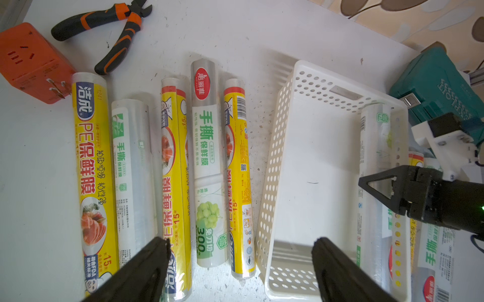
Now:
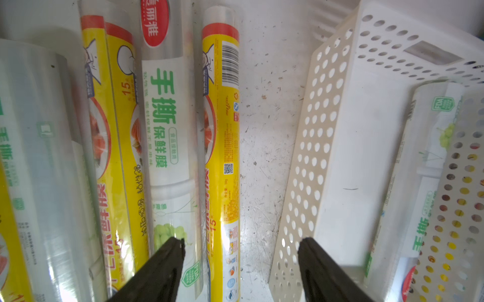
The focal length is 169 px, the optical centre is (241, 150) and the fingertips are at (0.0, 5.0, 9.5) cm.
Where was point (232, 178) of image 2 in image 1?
[246, 173]
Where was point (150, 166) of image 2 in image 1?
[197, 166]
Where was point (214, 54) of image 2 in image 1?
[233, 102]
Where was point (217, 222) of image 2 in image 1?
[237, 203]
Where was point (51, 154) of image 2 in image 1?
[142, 159]
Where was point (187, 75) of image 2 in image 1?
[218, 113]
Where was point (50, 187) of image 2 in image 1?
[140, 178]
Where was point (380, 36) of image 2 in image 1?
[313, 82]
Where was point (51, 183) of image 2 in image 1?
[141, 176]
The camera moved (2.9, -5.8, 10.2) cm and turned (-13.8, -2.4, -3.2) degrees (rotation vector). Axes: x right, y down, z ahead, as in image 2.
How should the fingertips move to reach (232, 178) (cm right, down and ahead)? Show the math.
Match in image 1: (246, 173)
Lens distortion: small
Corrected for the turn = (246, 173) rotated by (13.8, 2.4, 3.2) degrees = (253, 133)
Shift in y = 133 − 178 = -45 px
Pixels from centre = 133 − 150 = -17 px
Depth = (focal length × move down − pixels from centre × move ahead) / shift = (169 × (-5.8) − (-17) × 10.2) / (-45) = (-980.2 − (-173.4)) / (-45) = -806.8 / (-45) = 17.9 cm
Right of the camera ≈ -1.0 cm
Down from the camera ≈ 2.8 cm
From the fingertips = (right, down, depth) − fingertips = (-1.0, 2.8, 17.9) − (0.0, 5.0, 9.5) = (-1.0, -2.2, 8.4) cm
Would the fingertips close on that exact spot? no
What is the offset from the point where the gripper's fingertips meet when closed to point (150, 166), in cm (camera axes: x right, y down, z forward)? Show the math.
Match in image 1: (197, 166)
Lens distortion: small
Corrected for the turn = (197, 166) rotated by (13.8, 2.4, 3.2) degrees = (205, 123)
Shift in x = 205 − 150 = 55 px
Pixels from centre = 205 − 241 = -36 px
Depth = (focal length × move right − pixels from centre × move ahead) / shift = (169 × 2.9 − (-36) × 10.2) / 55 = (490.1 − (-367.2)) / 55 = 857.3 / 55 = 15.6 cm
Right of the camera = (x − centre x) × depth / focal length = (150 − 241) × 15.6 / 169 = -8.4 cm
Down from the camera = (y − centre y) × depth / focal length = (166 − 150) × 15.6 / 169 = 1.5 cm
From the fingertips = (right, down, depth) − fingertips = (-8.4, 1.5, 15.6) − (0.0, 5.0, 9.5) = (-8.4, -3.5, 6.1) cm
Would the fingertips close on that exact spot? no
